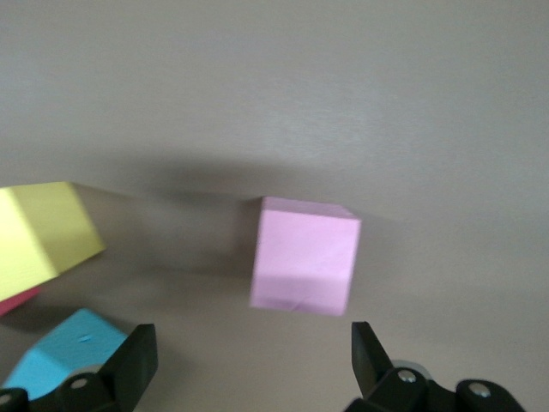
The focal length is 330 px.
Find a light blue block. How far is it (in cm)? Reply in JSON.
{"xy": [84, 341], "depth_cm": 24.6}
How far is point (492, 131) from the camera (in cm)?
25.3
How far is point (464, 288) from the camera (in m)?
0.27
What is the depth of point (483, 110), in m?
0.25
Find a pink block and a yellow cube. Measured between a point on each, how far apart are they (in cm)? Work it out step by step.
Pink block: at (307, 239), depth ~ 20.6 cm
Yellow cube: at (48, 233), depth ~ 21.3 cm
Difference in the image plane ~ 16.7 cm
Depth difference = 21.3 - 20.6 = 0.7 cm
Total distance = sqrt(difference in the image plane**2 + depth difference**2) = sqrt(16.7**2 + 0.7**2) = 16.7 cm
